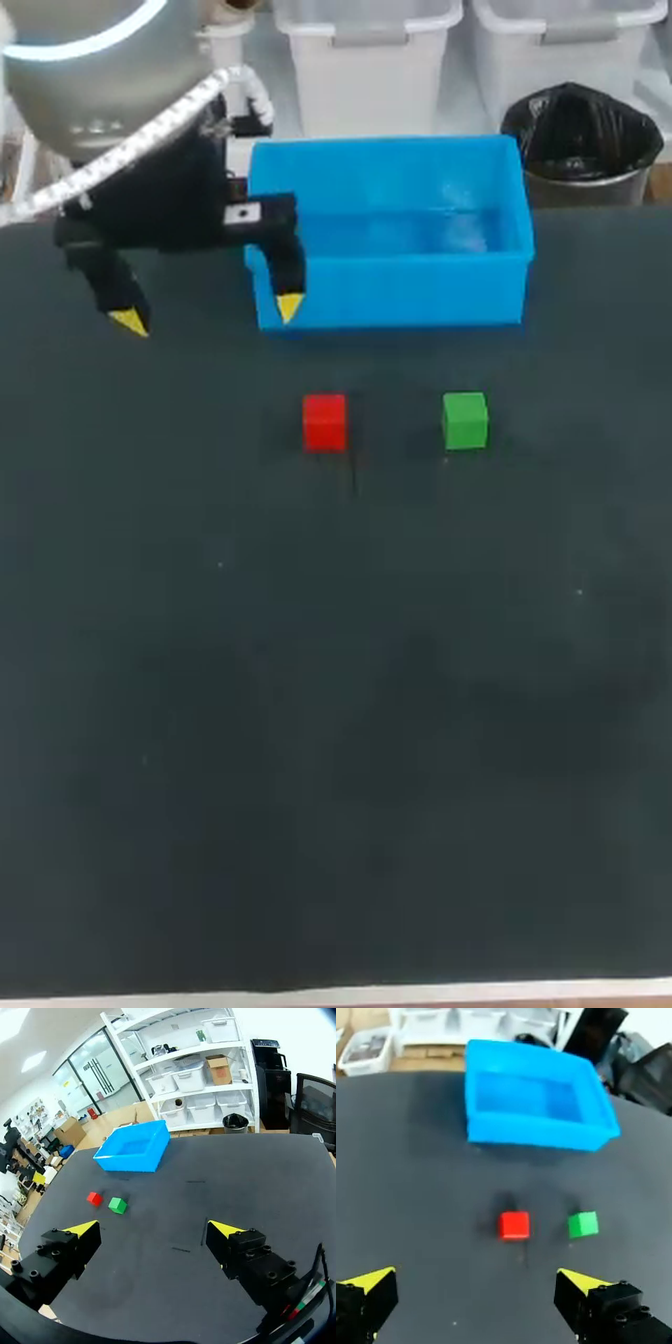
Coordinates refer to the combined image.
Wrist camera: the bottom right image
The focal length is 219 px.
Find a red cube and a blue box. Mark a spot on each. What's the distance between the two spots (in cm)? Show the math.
Red cube: pixel (513, 1225), depth ≈ 25.2 cm
Blue box: pixel (538, 1108), depth ≈ 34.5 cm
Gap in the image plane ≈ 19.1 cm
Depth gap = 34.5 − 25.2 = 9.3 cm
Straight-line distance = √(gap in the image plane² + depth gap²) = √(19.1² + 9.3²) = 21.2 cm
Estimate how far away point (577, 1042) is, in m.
1.262
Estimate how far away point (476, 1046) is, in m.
0.298
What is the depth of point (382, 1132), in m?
0.296
